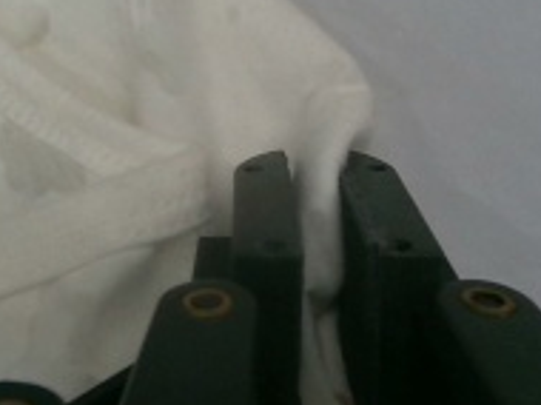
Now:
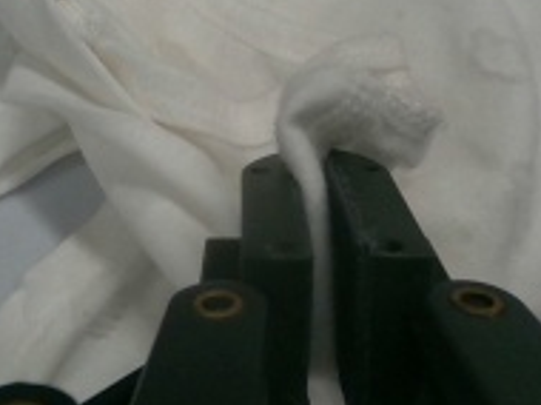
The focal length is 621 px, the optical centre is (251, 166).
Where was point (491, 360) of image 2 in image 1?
on the gripper
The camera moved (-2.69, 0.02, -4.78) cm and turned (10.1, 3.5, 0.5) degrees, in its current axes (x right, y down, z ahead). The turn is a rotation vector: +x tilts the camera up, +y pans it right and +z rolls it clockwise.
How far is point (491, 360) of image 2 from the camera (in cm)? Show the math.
In image 1: it moves with the camera, so can't triangulate
Depth ≈ 6.1 cm
